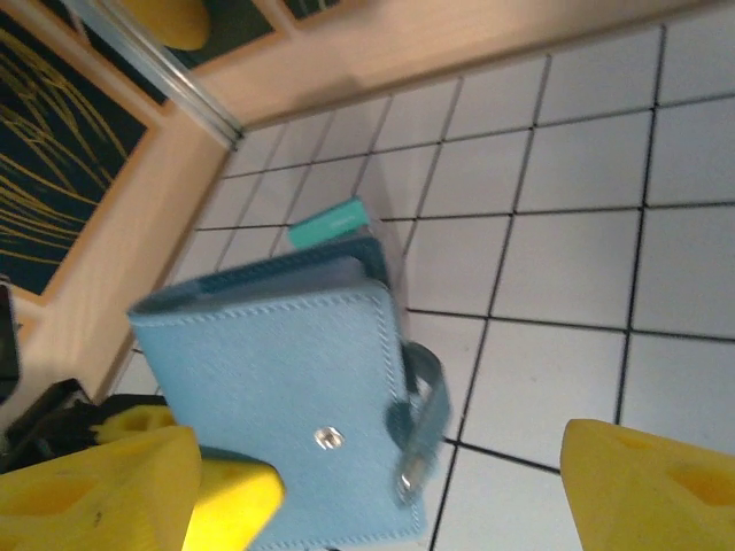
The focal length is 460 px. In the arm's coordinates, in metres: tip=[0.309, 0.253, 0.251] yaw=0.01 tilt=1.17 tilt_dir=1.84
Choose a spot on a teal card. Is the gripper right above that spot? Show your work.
Teal card: pixel (329, 224)
Spot straight below the gripper: below the picture
Offset right in the picture ≈ -0.144 m
Offset up in the picture ≈ 0.266 m
Picture right, in the arm's axes = (cos(yaw), sin(yaw)) = (cos(0.01), sin(0.01)) = (1.000, 0.010)
Picture up, in the arm's axes = (-sin(yaw), cos(yaw)) = (-0.010, 1.000)
Move = offset right × picture right + offset up × picture up = -0.144 × (1.000, 0.010) + 0.266 × (-0.010, 1.000) = (-0.147, 0.265) m
Goal = tip + move = (0.309, 0.253) + (-0.147, 0.265) = (0.162, 0.518) m
Distance to move = √((-0.147)² + 0.265²) = 0.303 m
Lined up (within 0.02 m)? 0.303 ≥ 0.02, so no
